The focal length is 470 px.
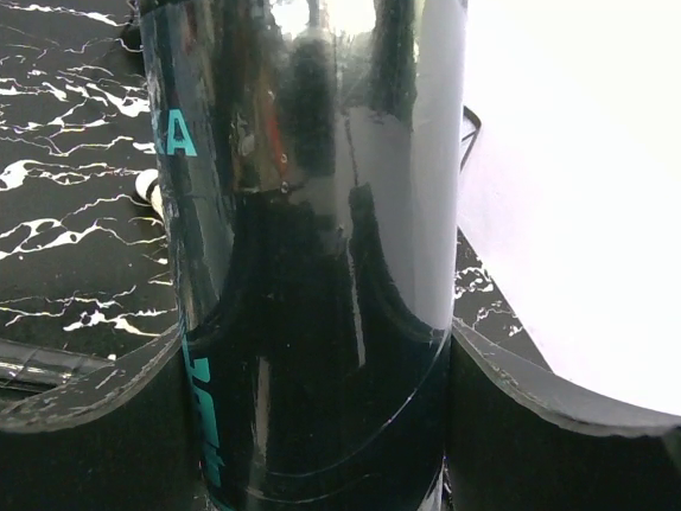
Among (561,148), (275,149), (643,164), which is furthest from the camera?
(561,148)

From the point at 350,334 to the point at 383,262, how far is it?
14 millimetres

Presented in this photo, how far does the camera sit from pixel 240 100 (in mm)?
73

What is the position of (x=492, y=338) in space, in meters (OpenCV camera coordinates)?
(0.187, 0.102, 0.573)

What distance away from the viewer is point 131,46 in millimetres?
484

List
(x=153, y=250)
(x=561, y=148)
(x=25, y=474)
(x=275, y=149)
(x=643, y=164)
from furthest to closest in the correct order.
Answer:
(x=561, y=148) > (x=643, y=164) > (x=153, y=250) > (x=275, y=149) > (x=25, y=474)

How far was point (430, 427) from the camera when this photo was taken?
0.245 ft

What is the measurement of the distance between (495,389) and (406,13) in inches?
2.60

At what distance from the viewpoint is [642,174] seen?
1.685ft

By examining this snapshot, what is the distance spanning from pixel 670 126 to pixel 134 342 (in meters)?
0.553

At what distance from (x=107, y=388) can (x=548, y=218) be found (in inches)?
23.60

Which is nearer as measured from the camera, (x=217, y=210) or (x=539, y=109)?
(x=217, y=210)

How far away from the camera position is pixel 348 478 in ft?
0.302

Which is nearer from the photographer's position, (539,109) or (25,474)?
(25,474)

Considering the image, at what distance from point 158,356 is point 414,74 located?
0.075m

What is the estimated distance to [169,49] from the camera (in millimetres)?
76

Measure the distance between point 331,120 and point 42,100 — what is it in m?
0.414

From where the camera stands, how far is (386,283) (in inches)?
3.34

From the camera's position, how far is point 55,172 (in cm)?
35.5

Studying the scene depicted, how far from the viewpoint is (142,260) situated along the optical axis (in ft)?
1.173

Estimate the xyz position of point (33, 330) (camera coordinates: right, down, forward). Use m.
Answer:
(-0.194, 0.047, 0.287)

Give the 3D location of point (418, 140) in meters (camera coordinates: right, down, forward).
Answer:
(0.014, -0.020, 0.082)

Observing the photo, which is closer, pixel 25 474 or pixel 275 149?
pixel 25 474
